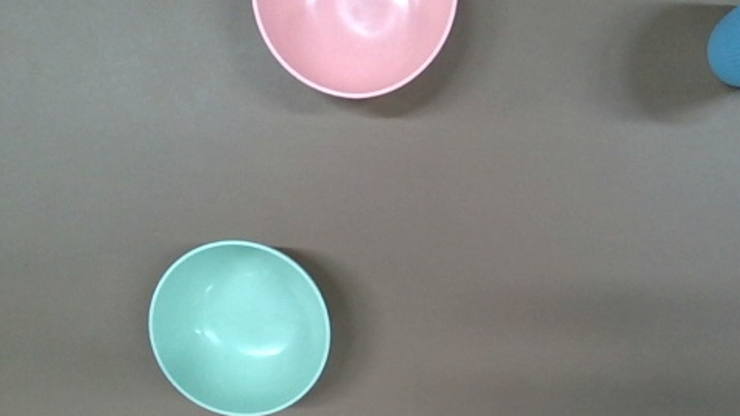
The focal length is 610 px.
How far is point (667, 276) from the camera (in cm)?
47.7
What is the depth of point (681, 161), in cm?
45.9
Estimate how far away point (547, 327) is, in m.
0.490
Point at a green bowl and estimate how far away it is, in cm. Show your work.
Location: (239, 323)
Endpoints: (150, 329), (329, 329)
Size in the image = 329 - 150 = 179 px
Real size ≈ 13.3 cm
Distance from the camera = focal length * real size / size in the image = 610 * 13.3 / 179 = 45.3 cm
